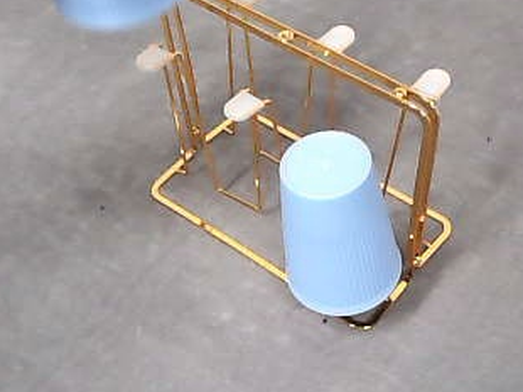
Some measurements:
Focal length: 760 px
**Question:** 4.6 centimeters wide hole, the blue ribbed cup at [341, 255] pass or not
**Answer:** no

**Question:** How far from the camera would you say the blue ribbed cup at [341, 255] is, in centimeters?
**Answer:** 46.5

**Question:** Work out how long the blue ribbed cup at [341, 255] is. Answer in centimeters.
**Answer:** 11.9

